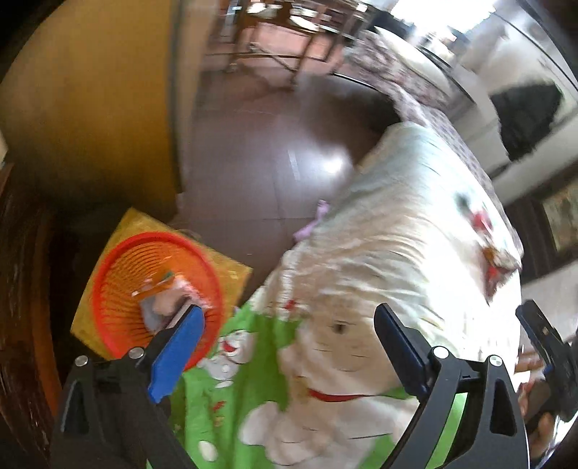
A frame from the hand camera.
- what's the real distance the point at (x=241, y=360) to the point at (x=380, y=388)
In inches, please. Leave out the unit.
= 12.9
- Range to the point at (x=254, y=106)? In inches, please. Leave out the unit.
= 38.6
- Which has more distance from the camera: the point at (x=276, y=342) or the point at (x=380, y=388)?
= point at (x=276, y=342)
- Please report the distance between the lens and the point at (x=104, y=250). In inches, please. Leave out the unit.
= 15.9
- Distance of the point at (x=256, y=166) from the lens? In inches, please. Leave out the unit.
= 33.1
- I wonder if the point at (x=241, y=360) is further away from the camera than the point at (x=230, y=294). Answer yes or no.
= no
